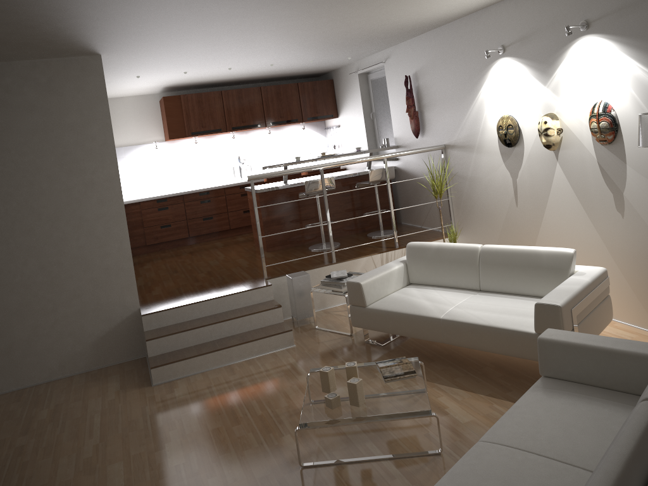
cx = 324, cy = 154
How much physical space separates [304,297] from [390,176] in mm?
2123

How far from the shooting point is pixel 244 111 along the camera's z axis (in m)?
8.52

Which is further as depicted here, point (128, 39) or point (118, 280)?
point (118, 280)

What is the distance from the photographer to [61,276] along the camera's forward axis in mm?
4890

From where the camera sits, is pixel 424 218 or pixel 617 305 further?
pixel 424 218

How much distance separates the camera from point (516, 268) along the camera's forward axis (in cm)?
422

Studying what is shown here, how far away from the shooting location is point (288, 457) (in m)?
3.18

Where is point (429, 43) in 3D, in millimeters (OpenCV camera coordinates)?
(1210, -1267, 6328)

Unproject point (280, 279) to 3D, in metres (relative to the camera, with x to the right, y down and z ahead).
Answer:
(-0.44, 1.27, 5.61)

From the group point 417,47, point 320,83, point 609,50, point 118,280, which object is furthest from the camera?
point 320,83

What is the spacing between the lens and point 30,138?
190 inches

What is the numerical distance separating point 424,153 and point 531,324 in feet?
11.0

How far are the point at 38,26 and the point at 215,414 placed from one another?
2915 mm

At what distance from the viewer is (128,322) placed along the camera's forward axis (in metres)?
5.08

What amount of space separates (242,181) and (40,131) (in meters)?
3.91

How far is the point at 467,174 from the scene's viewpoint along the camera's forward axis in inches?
237

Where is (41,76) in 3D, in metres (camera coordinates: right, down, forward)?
(-2.48, -0.68, 4.86)

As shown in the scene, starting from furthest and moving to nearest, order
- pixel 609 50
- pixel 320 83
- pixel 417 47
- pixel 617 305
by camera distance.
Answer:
pixel 320 83 > pixel 417 47 > pixel 617 305 > pixel 609 50

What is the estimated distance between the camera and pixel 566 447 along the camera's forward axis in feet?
7.46

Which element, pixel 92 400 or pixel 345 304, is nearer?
pixel 92 400

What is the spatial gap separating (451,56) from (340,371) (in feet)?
11.9

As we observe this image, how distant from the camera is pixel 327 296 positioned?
19.0ft

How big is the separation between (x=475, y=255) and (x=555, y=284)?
0.66m
